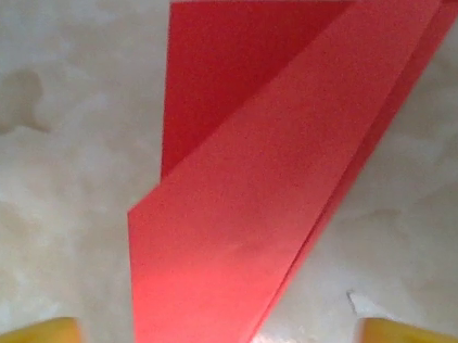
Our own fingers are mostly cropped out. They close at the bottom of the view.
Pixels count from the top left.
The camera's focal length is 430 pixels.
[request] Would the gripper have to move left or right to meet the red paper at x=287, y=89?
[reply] right
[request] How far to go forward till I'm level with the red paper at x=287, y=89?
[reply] 38 millimetres
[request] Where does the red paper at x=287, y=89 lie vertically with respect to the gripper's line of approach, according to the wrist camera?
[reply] 46 millimetres up
